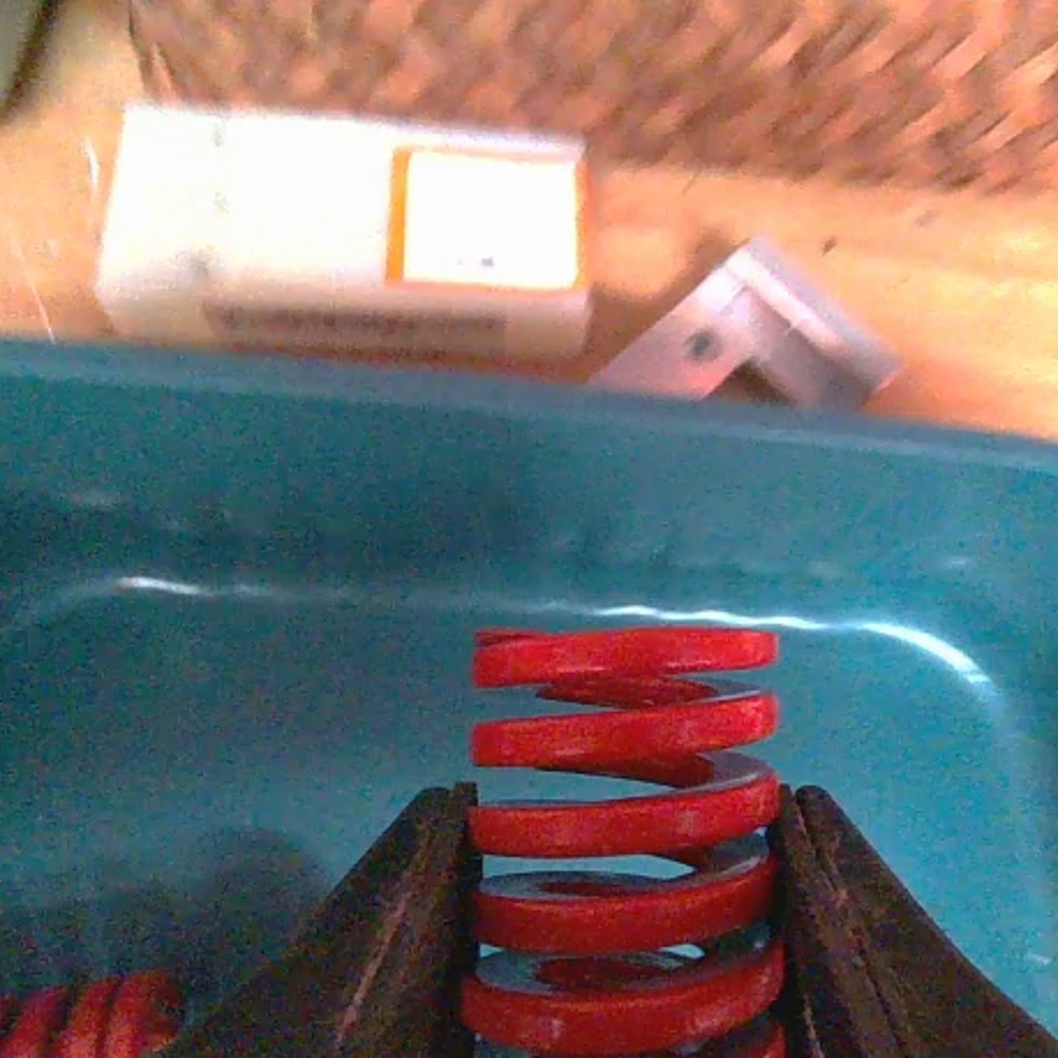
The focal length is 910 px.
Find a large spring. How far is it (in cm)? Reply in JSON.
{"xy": [622, 837], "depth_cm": 7.6}
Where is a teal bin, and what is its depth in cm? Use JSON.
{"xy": [1019, 714], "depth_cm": 18.4}
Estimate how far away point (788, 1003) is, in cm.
8.1
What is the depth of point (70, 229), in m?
0.193
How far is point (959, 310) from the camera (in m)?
0.230
